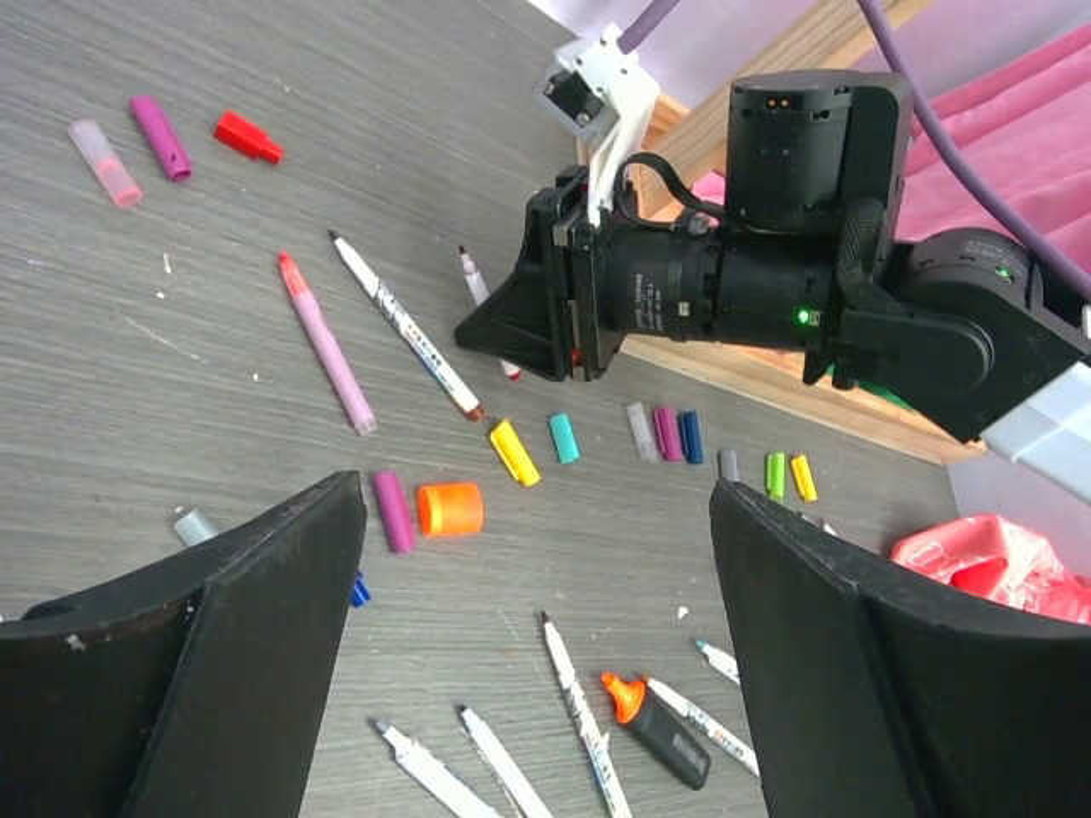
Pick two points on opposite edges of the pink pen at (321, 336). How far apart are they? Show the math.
Real span ≈ 10.5 cm
Edge pixels: (280, 253), (369, 431)
Span in the image = √((369 − 280)² + (431 − 253)²) = 199 px
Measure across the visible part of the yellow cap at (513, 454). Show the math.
Real span ≈ 4.1 cm
Edge pixels: (496, 426), (531, 484)
Span in the image = √((531 − 496)² + (484 − 426)²) = 68 px
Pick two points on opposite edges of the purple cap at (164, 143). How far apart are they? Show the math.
Real span ≈ 4.5 cm
Edge pixels: (139, 95), (184, 180)
Span in the image = √((184 − 139)² + (180 − 95)²) = 96 px
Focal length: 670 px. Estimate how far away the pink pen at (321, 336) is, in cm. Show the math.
Depth = focal length × real span / span in the image = 670 × 10.5 / 199 = 35.4 cm
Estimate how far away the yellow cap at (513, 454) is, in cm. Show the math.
Depth = focal length × real span / span in the image = 670 × 4.1 / 68 = 40.4 cm
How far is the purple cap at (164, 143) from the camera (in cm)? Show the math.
Depth = focal length × real span / span in the image = 670 × 4.5 / 96 = 31.4 cm
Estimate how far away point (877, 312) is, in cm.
26.1
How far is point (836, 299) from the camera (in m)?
0.282
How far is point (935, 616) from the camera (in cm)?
7.3
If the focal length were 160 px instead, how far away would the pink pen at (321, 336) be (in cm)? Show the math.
Depth = focal length × real span / span in the image = 160 × 10.5 / 199 = 8.4 cm
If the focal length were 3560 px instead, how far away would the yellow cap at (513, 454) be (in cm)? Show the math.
Depth = focal length × real span / span in the image = 3560 × 4.1 / 68 = 214.6 cm
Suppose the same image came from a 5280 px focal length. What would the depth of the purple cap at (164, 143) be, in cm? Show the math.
Depth = focal length × real span / span in the image = 5280 × 4.5 / 96 = 247.5 cm
